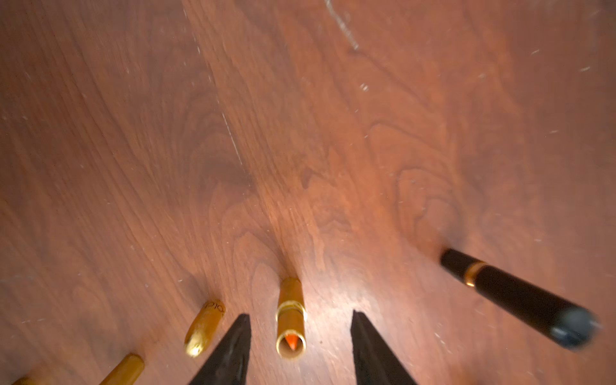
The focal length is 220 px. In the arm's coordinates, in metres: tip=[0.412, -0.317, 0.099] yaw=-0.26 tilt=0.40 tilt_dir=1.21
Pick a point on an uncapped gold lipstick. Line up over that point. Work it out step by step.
Uncapped gold lipstick: at (290, 320)
Where the gripper would land: (299, 257)
Error right in the picture: about -0.006 m
Error up in the picture: about -0.020 m
Picture right, in the arm's axes = (cos(yaw), sin(yaw)) = (cos(-0.26), sin(-0.26)) = (0.966, -0.257)
Picture up, in the arm's axes = (-sin(yaw), cos(yaw)) = (0.257, 0.966)
Move = error right * picture right + error up * picture up = -0.006 * (0.966, -0.257) + (-0.020) * (0.257, 0.966) = (-0.011, -0.018) m
New position = tip + move = (0.412, -0.317) + (-0.011, -0.018) = (0.401, -0.335) m
Distance to move = sqrt((-0.011)^2 + (-0.018)^2) = 0.021 m
Lined up before the move (within 0.02 m)? 0.021 >= 0.02, so no
